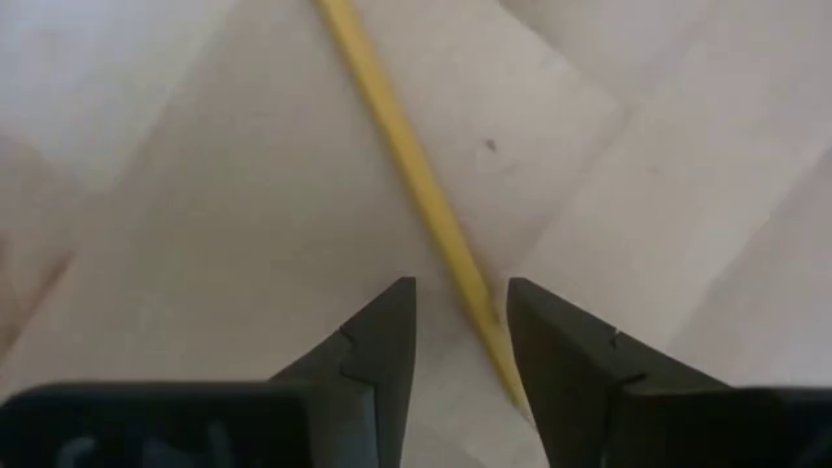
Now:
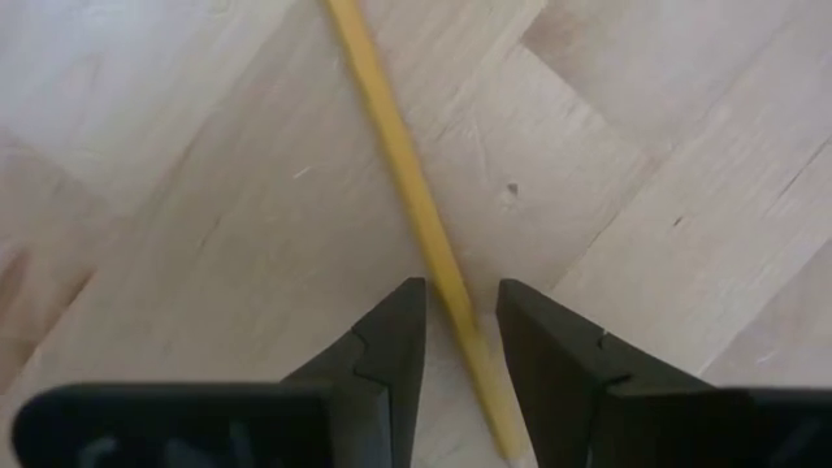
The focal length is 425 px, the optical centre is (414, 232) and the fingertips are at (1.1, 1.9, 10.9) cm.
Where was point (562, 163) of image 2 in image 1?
[540, 116]
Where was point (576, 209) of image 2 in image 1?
[552, 162]
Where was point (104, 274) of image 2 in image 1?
[82, 261]
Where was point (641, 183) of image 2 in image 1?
[616, 131]
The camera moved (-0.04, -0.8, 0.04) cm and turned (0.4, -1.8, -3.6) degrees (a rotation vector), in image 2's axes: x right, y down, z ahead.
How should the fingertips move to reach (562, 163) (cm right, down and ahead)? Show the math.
Same point in image 1: (540, 116)
Lens distortion: small
With the camera's turn undone = (540, 116) rotated by (-0.4, 1.8, 3.6) degrees = (561, 127)
Disparity in y = 127 − 163 = -36 px
Pixels from centre = 127 − 232 = -105 px
Depth = (focal length × move down − pixels from centre × move ahead) / disparity = (425 × (-0.8) − (-105) × 0.04) / (-36) = (-340 − (-4.2)) / (-36) = -335.8 / (-36) = 9.3 cm
Right of the camera = (x − centre x) × depth / focal length = (562 − 414) × 9.3 / 425 = 3.2 cm
Down from the camera = (y − centre y) × depth / focal length = (163 − 232) × 9.3 / 425 = -1.5 cm
From the fingertips = (right, down, depth) − fingertips = (3.2, -1.5, 9.3) − (1.1, 1.9, 10.9) = (2.1, -3.4, -1.6) cm
Between the fingers? no
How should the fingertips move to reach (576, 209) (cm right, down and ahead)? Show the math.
Same point in image 1: (552, 162)
Lens distortion: small
With the camera's turn undone = (552, 162) rotated by (-0.4, 1.8, 3.6) degrees = (571, 174)
Disparity in y = 174 − 209 = -35 px
Pixels from centre = 174 − 232 = -58 px
Depth = (focal length × move down − pixels from centre × move ahead) / disparity = (425 × (-0.8) − (-58) × 0.04) / (-35) = (-340 − (-2.32)) / (-35) = -337.68 / (-35) = 9.6 cm
Right of the camera = (x − centre x) × depth / focal length = (576 − 414) × 9.6 / 425 = 3.7 cm
Down from the camera = (y − centre y) × depth / focal length = (209 − 232) × 9.6 / 425 = -0.5 cm
From the fingertips = (right, down, depth) − fingertips = (3.7, -0.5, 9.6) − (1.1, 1.9, 10.9) = (2.6, -2.4, -1.3) cm
Between the fingers? no
